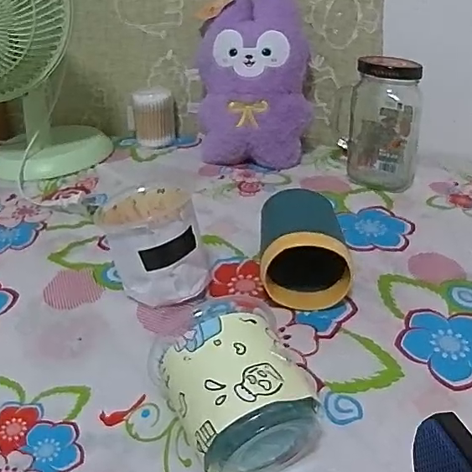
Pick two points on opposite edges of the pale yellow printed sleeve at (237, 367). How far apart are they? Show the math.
Real size ≈ 6.1 cm
Edge pixels: (169, 403), (279, 346)
Apparent size = √((279 − 169)² + (403 − 346)²) = 124 px
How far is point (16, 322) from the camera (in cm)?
37.4
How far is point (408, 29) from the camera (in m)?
0.576
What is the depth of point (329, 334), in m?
0.349
